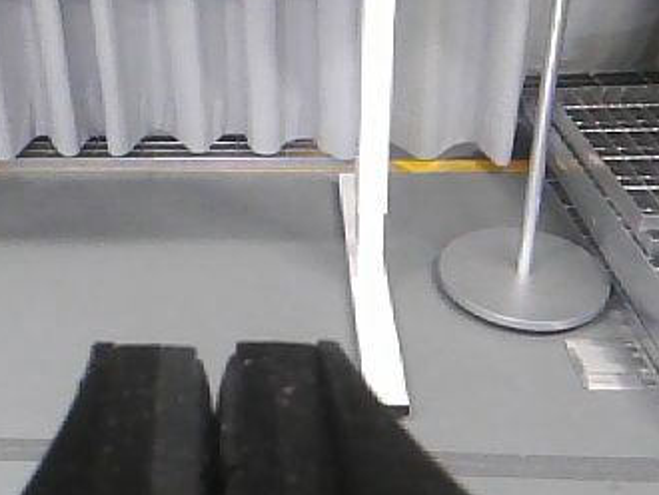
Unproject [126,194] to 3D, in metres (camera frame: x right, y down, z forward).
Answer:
(-0.411, -0.105, 1.978)

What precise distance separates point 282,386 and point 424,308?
1592 mm

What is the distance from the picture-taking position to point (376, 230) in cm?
166.3

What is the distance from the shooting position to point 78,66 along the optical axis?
1.990m

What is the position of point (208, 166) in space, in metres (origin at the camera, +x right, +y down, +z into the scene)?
(-0.254, -0.169, 2.071)

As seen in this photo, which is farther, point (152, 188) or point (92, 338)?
point (152, 188)

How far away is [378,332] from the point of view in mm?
1594

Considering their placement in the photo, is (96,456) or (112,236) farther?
(112,236)

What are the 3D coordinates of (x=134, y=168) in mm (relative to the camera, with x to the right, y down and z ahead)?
(-411, -165, 2059)

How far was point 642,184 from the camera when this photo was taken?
1.704m

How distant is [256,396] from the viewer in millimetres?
110

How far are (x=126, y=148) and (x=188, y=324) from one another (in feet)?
1.905

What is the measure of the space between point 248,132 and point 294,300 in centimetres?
54.0

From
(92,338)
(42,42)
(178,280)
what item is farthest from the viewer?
(42,42)

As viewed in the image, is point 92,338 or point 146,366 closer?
point 146,366

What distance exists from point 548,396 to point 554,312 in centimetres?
17.6

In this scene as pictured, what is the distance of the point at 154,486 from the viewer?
94 millimetres

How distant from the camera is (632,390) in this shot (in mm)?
1533

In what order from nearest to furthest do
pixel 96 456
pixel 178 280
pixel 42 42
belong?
pixel 96 456
pixel 178 280
pixel 42 42

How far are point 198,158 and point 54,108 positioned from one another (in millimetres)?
321

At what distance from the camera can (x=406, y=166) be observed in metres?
2.102

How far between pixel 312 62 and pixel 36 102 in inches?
23.31

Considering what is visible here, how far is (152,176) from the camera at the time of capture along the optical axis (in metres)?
2.043
